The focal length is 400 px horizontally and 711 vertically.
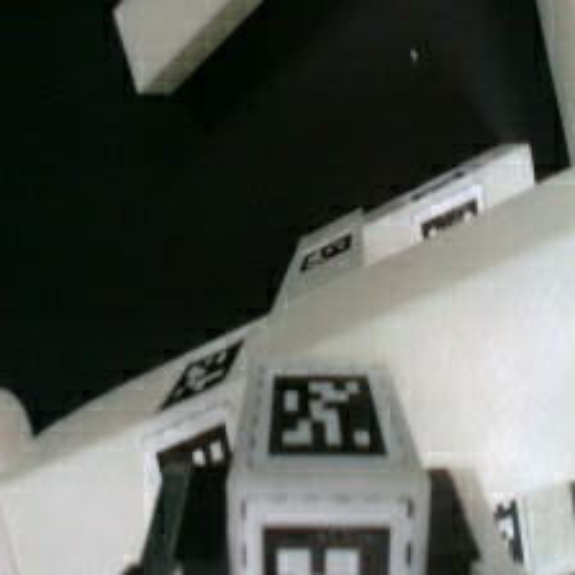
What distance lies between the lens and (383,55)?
17.5 cm

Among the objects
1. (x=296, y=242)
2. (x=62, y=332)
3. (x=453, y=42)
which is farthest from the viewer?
(x=62, y=332)

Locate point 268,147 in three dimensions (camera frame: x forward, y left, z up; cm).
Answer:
(18.9, 1.1, 3.6)

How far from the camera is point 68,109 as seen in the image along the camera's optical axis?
0.666ft

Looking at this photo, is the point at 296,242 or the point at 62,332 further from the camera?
the point at 62,332

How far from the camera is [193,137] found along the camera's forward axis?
194 millimetres

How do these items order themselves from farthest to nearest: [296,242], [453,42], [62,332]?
[62,332] > [296,242] > [453,42]

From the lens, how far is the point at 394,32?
0.568 feet

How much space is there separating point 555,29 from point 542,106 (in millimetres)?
18

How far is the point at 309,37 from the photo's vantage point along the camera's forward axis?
0.587 ft

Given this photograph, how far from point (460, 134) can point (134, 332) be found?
16.8 cm

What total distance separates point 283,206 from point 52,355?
139 mm

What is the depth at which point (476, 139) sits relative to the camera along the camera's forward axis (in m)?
0.17

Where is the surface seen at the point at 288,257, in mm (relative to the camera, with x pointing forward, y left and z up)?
(195, 1, 7)

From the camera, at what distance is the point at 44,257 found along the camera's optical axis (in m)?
0.22

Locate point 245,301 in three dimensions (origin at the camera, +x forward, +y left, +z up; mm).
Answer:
(202, 23, -5)

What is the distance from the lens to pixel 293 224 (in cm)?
19.2

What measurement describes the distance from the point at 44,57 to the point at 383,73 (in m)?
0.17

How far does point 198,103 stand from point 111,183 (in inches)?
2.06

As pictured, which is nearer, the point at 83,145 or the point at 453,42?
the point at 453,42

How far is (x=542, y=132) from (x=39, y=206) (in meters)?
0.24

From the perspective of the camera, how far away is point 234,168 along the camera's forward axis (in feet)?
0.63

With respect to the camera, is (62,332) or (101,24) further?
(62,332)
